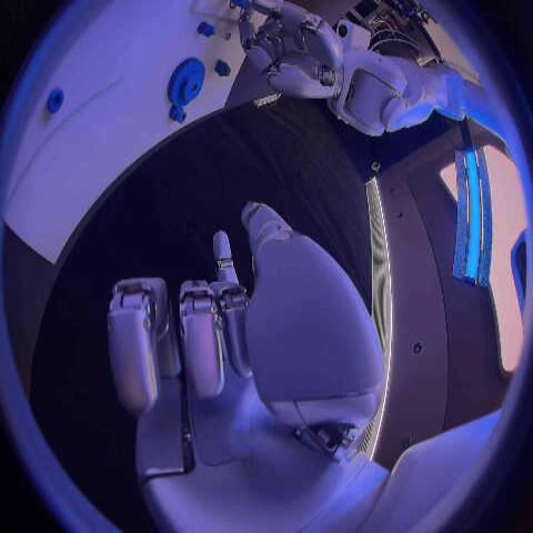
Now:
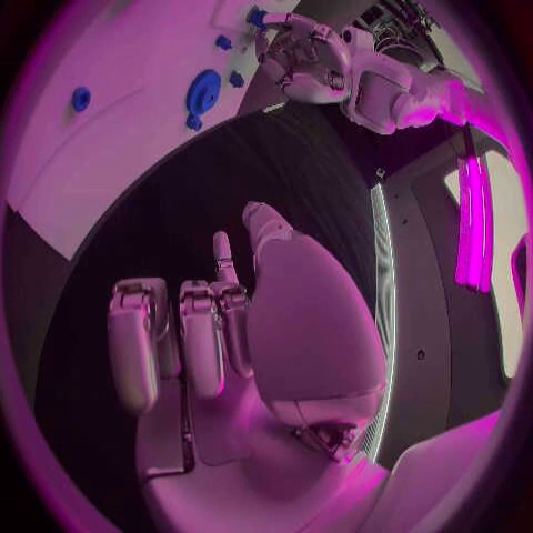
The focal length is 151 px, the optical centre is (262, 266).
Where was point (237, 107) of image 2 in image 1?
[224, 97]
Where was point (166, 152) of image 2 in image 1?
[149, 146]
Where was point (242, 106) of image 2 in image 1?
[230, 96]
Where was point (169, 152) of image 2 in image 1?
[153, 146]
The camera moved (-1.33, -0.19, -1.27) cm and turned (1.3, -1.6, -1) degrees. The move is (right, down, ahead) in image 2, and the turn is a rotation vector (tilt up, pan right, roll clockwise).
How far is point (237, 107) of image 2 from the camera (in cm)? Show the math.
Match in image 1: (224, 97)
Lens distortion: too large to triangulate
Depth by eye ≈ 27.5 cm
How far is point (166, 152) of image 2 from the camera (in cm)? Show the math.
Match in image 1: (149, 146)
Lens distortion: too large to triangulate
Depth by eye ≈ 19.1 cm
